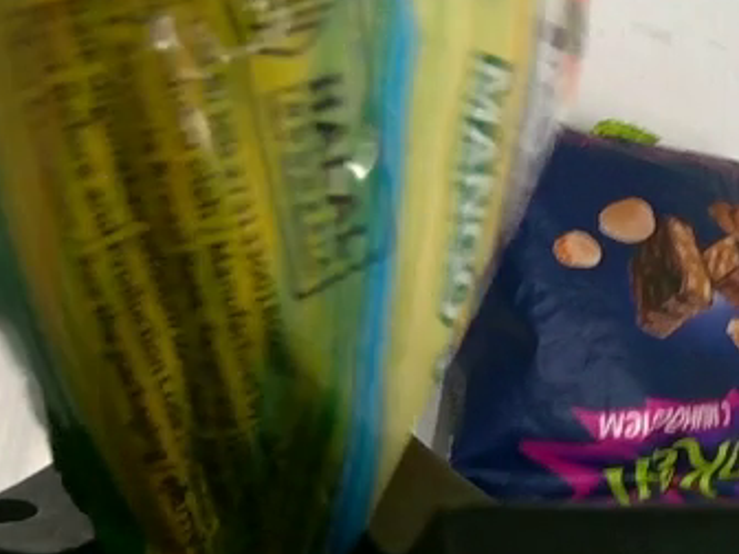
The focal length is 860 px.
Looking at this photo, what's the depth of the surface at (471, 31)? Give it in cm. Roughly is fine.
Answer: about 7 centimetres
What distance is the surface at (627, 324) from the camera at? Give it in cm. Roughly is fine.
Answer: about 31 centimetres
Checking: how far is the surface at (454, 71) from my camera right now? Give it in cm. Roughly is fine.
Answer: about 7 centimetres
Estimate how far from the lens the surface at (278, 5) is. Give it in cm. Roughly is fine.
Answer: about 6 centimetres
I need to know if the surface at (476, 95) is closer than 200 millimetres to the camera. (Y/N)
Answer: Y
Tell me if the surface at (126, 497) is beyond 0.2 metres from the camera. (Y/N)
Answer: N
